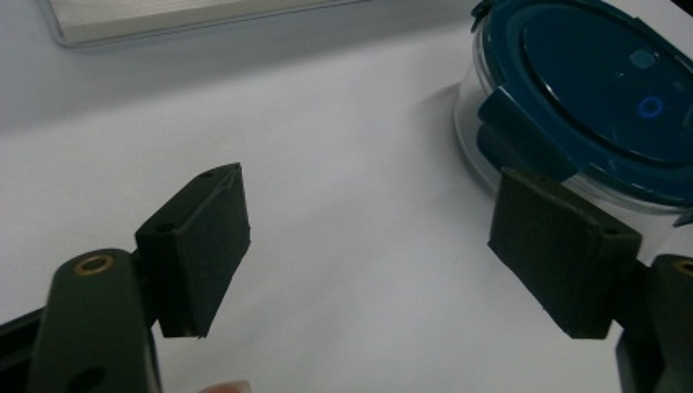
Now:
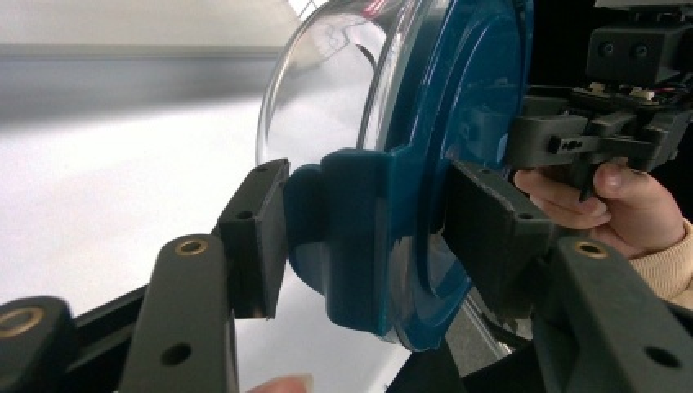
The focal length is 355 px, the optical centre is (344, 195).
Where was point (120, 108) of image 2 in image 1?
[349, 43]
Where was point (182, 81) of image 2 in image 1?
[393, 15]
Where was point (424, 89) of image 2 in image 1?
moved
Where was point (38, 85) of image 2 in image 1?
[292, 31]
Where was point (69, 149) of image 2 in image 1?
[321, 78]
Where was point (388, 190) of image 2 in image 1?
moved
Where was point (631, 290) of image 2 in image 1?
on the gripper
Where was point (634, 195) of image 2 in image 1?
out of view
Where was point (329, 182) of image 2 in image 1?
moved
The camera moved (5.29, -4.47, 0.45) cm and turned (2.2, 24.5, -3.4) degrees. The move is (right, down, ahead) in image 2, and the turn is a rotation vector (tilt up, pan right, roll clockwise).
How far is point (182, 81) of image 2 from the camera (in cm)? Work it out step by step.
Match in image 1: (393, 15)
Lens distortion: small
Without the rotation = (393, 15) rotated by (-2.2, -24.5, 3.4) degrees = (249, 26)
Shift in x = 249 − 182 = 67 px
Pixels from centre = 249 − 344 = -95 px
Depth = (focal length × move right − pixels from centre × move ahead) / shift = (355 × 5.29 − (-95) × 0.45) / 67 = (1877.95 − (-42.75)) / 67 = 1920.7 / 67 = 28.7 cm
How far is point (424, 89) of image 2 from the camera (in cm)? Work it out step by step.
Match in image 1: it moved, so can't triangulate
Estimated depth ≈ 9.1 cm
